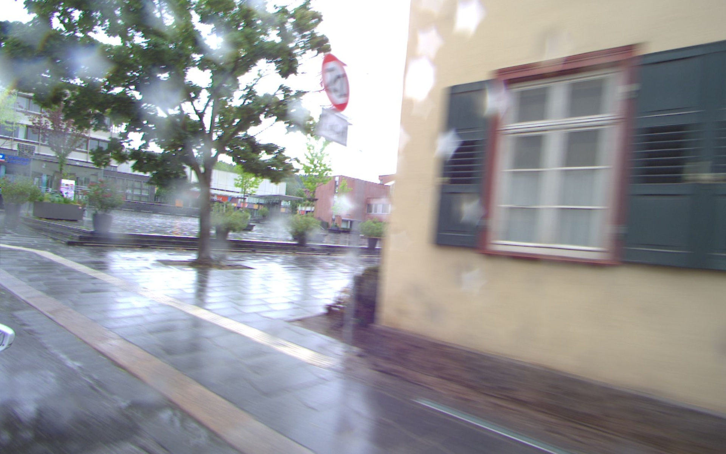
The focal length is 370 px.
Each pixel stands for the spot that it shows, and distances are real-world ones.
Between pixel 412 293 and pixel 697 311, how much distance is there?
2160 millimetres

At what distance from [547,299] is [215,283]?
638 cm

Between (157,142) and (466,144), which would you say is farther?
(157,142)

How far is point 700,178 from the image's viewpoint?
253 centimetres

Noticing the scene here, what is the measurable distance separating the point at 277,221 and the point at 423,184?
5651cm

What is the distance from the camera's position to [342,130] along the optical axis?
4.05 m

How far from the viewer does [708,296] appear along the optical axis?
8.31ft

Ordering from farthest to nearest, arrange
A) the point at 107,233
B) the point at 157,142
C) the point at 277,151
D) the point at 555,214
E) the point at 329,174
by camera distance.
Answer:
the point at 329,174, the point at 107,233, the point at 277,151, the point at 157,142, the point at 555,214

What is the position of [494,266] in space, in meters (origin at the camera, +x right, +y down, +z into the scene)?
(1.16, 0.25, 3.34)

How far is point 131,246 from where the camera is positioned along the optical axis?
41.6 feet

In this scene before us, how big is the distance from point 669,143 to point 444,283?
1983 mm

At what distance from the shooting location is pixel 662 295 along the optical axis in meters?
2.68

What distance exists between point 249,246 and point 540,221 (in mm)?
14255

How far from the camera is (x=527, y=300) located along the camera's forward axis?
3.16m

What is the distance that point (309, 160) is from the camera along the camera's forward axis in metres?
22.2

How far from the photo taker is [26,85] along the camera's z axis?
862 centimetres

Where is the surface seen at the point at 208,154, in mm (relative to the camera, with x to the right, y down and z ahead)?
(-4185, -2141, 10006)

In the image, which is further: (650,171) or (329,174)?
(329,174)

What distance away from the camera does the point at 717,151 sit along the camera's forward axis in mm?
2490

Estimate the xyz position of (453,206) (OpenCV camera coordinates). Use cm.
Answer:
(84, -28, 353)

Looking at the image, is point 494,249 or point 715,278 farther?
point 494,249

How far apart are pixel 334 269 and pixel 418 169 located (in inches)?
313

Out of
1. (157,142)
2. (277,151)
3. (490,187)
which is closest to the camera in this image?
(490,187)
